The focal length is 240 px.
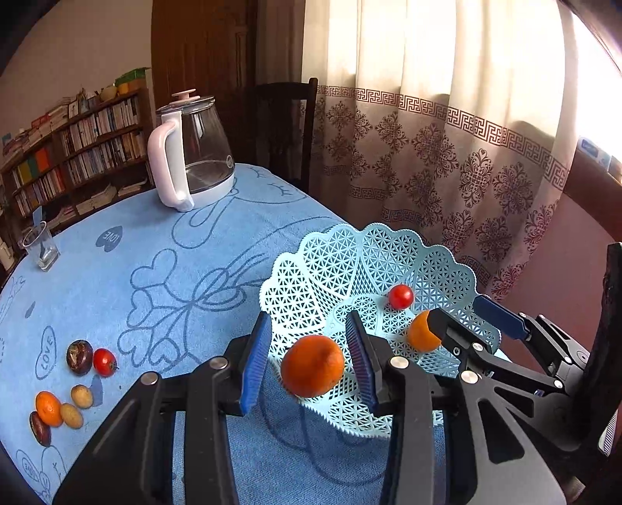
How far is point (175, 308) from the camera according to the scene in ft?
0.751

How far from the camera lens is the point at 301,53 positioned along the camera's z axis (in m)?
1.096

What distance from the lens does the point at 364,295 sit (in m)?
0.255

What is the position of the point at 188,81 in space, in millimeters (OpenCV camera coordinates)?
(-920, -1335, 1288)

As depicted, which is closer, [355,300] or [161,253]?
[355,300]

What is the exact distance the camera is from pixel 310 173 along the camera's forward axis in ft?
4.099

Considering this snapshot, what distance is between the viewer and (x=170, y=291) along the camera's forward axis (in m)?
0.245

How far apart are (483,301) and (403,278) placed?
10.7cm

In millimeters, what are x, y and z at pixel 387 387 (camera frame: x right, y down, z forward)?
(26, 44, 68)

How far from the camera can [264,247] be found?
1.011ft

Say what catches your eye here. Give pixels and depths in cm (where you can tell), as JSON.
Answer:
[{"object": "tomato", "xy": [104, 361]}, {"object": "drinking glass", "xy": [39, 245]}, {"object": "light blue lattice basket", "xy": [311, 272], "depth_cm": 24.0}, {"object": "glass kettle", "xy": [193, 154]}]

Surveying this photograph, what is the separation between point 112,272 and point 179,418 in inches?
9.25

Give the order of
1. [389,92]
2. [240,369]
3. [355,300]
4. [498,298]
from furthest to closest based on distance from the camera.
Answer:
[389,92], [498,298], [355,300], [240,369]

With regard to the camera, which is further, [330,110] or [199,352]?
[330,110]

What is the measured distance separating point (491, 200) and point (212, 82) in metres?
1.943

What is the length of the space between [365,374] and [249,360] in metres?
0.042

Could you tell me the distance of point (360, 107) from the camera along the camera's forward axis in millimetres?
727

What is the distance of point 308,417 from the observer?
0.520 ft
